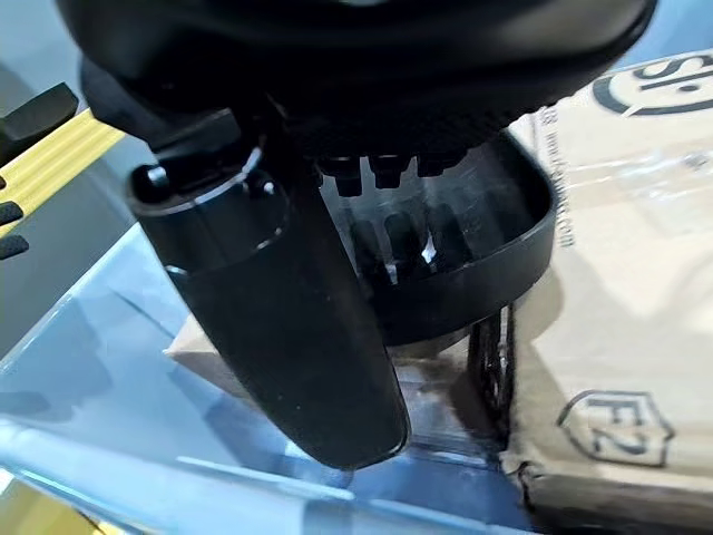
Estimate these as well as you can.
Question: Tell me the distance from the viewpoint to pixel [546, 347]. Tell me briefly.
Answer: Along the camera's viewing axis, pixel [546, 347] is 13.3 cm out.

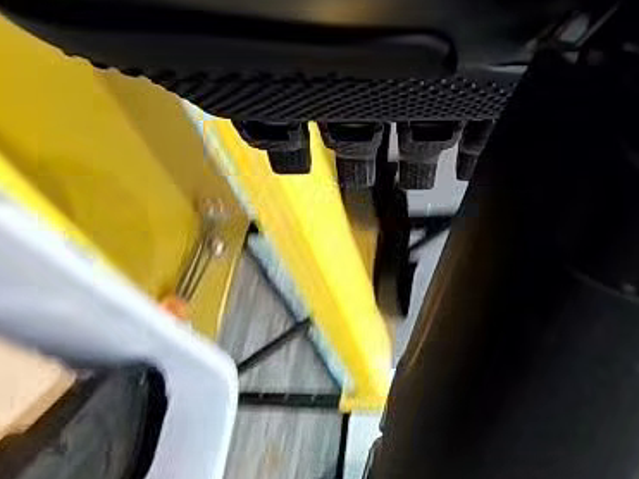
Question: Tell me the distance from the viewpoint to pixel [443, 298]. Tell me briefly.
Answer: Along the camera's viewing axis, pixel [443, 298] is 6.9 cm out.

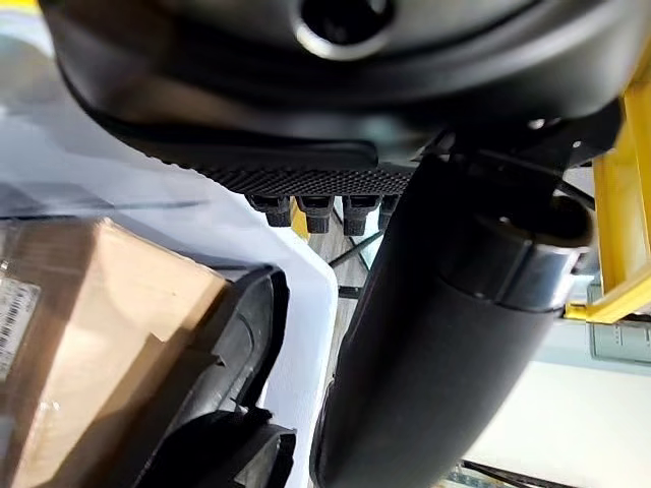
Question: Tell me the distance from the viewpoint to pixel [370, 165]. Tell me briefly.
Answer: Along the camera's viewing axis, pixel [370, 165] is 6.1 cm out.

